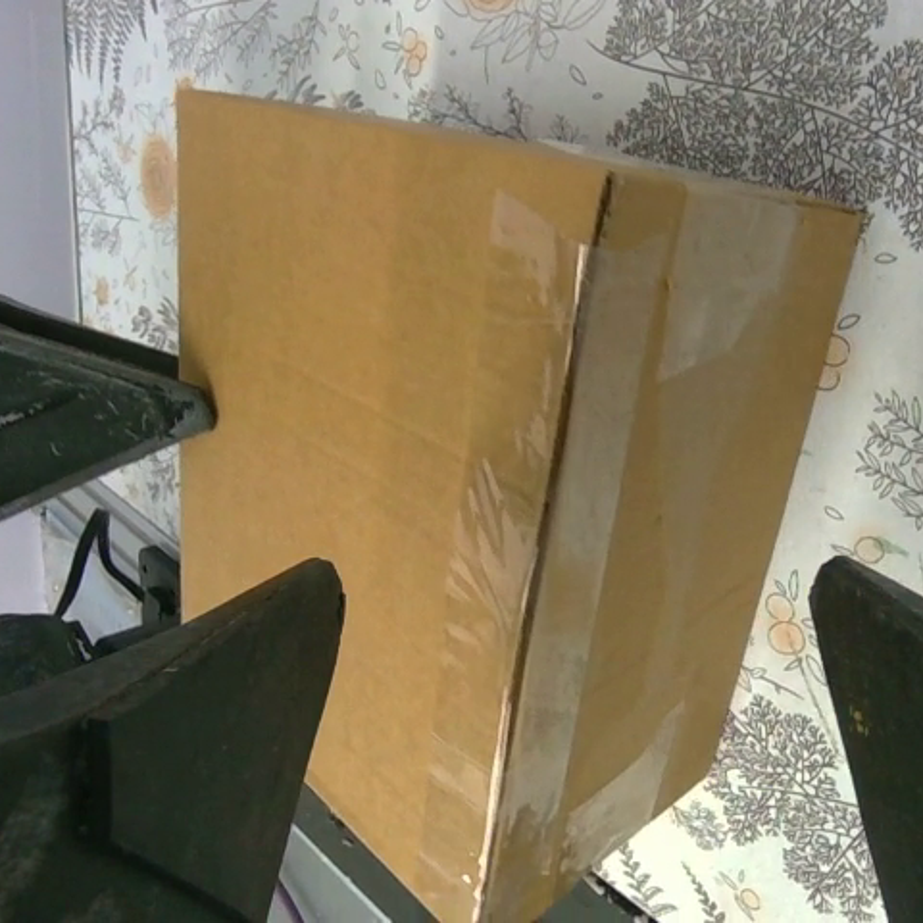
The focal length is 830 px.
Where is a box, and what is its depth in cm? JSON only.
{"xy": [508, 325], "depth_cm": 16.2}
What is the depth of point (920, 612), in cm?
11.2
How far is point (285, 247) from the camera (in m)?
0.210
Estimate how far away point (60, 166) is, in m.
0.566
